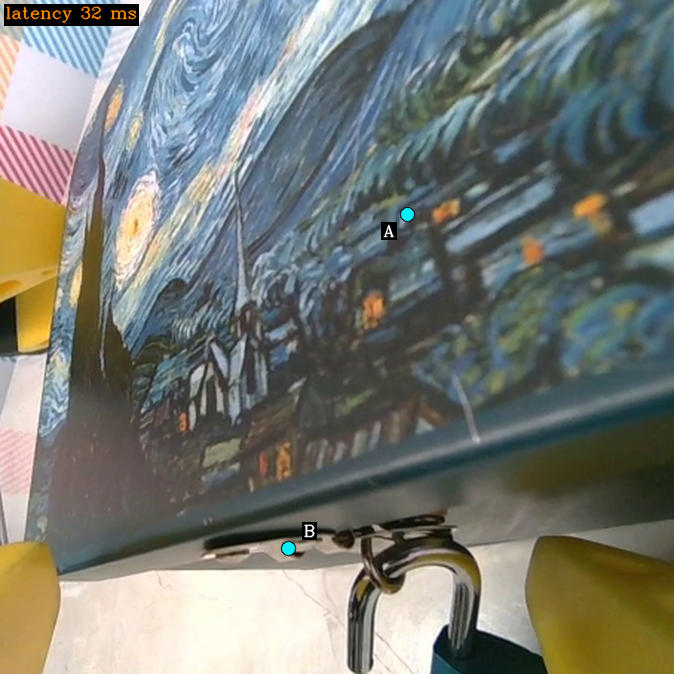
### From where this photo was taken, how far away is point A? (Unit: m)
0.050 m

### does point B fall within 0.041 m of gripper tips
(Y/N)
Y

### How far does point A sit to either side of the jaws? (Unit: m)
right 0.009 m

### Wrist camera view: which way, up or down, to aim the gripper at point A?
up

